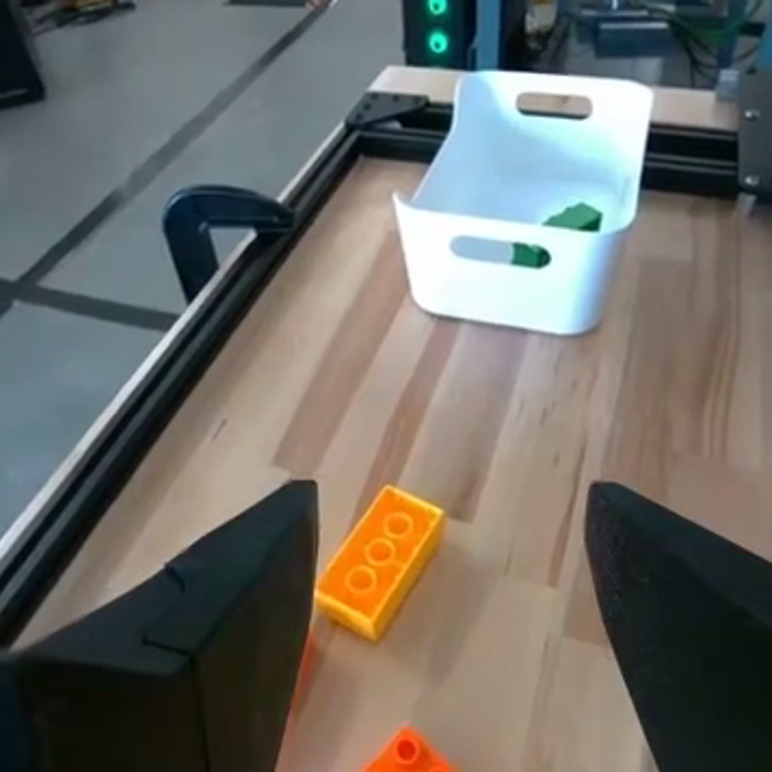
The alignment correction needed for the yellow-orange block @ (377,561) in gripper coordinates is 2.1 cm to the left and 12.2 cm down.
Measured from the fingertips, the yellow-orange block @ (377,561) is 21.4 cm away.
